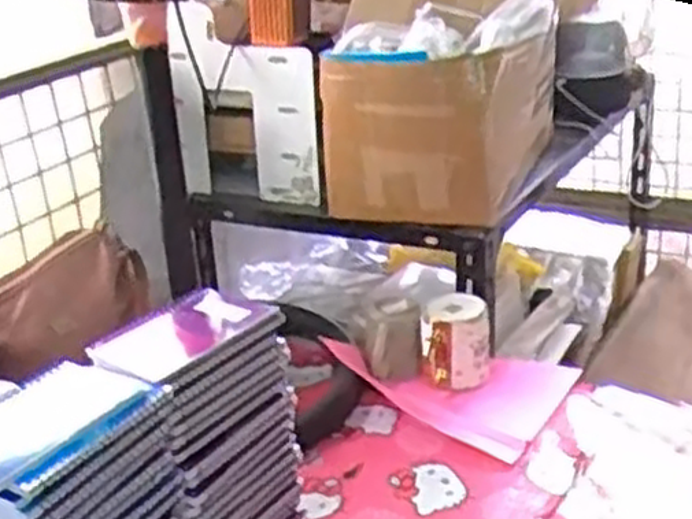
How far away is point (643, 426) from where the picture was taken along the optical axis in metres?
1.07

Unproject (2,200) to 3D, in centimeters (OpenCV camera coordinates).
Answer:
(-43.3, -7.4, 123.1)

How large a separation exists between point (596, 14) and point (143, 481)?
4.192ft

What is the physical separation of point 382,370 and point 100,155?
485mm

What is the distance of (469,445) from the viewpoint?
1086 millimetres

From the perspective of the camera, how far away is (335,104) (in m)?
1.24

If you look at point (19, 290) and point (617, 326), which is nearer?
point (19, 290)

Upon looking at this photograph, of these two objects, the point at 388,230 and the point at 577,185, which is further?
the point at 577,185

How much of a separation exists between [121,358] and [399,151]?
0.41 meters

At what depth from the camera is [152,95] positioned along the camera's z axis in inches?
41.62

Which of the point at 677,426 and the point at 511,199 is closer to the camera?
the point at 677,426

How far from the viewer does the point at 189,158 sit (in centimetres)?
134.0

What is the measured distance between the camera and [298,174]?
1.34 metres

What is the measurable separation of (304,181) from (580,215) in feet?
2.44

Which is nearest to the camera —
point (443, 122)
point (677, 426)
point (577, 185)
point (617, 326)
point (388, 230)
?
point (677, 426)

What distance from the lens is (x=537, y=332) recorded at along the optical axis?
1.40 m

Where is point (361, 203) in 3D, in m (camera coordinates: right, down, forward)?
(0.019, -0.071, 1.255)

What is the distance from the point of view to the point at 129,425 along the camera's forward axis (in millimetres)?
662

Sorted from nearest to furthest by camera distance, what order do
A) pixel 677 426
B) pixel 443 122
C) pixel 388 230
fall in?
1. pixel 677 426
2. pixel 443 122
3. pixel 388 230

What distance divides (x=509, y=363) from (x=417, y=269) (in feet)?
2.99

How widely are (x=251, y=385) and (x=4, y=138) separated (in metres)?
0.62

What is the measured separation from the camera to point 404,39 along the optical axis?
1.23m

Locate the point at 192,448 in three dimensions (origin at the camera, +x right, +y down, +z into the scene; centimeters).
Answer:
(-11.3, 13.9, 72.5)
